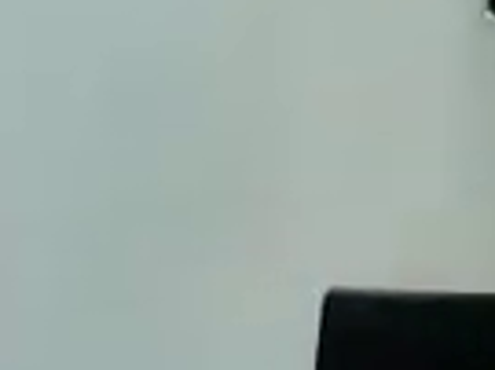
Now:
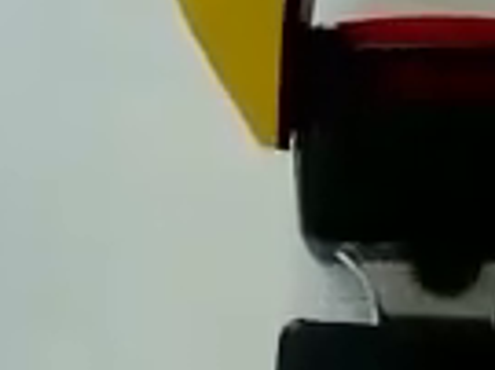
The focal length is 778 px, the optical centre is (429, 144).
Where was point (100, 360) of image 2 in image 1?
[189, 316]
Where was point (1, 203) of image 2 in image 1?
[118, 173]
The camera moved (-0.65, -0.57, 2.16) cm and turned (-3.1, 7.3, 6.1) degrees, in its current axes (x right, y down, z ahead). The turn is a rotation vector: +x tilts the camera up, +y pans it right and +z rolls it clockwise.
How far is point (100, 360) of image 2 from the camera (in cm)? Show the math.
In image 1: (189, 316)
Lens distortion: too large to triangulate
Depth ≈ 13.4 cm
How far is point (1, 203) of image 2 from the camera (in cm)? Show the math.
In image 1: (118, 173)
Lens distortion: too large to triangulate
Depth ≈ 15.0 cm
